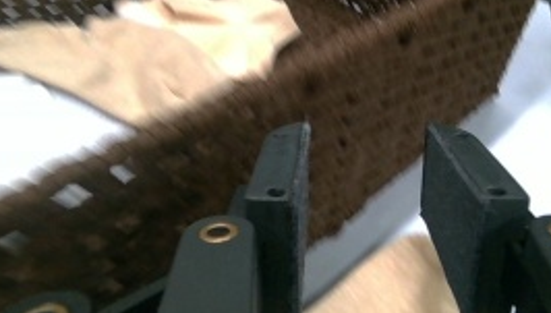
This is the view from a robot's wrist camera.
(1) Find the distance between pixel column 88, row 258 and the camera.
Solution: 127 millimeters
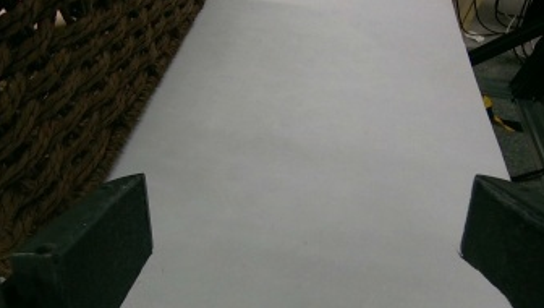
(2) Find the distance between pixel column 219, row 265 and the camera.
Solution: 154 millimeters
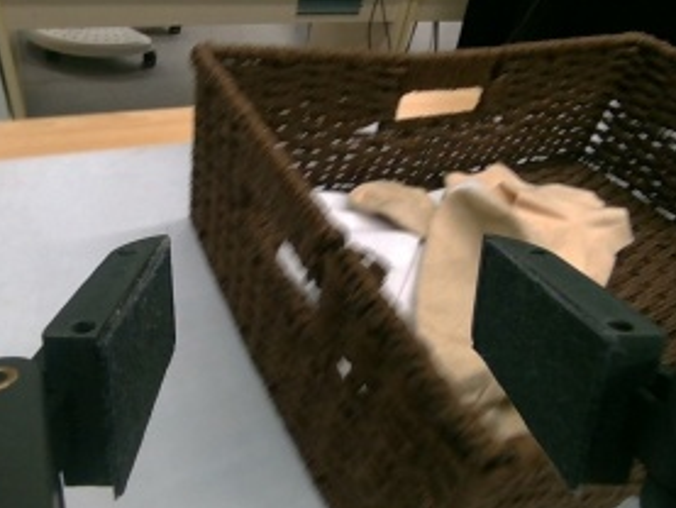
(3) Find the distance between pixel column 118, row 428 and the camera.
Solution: 70 millimeters
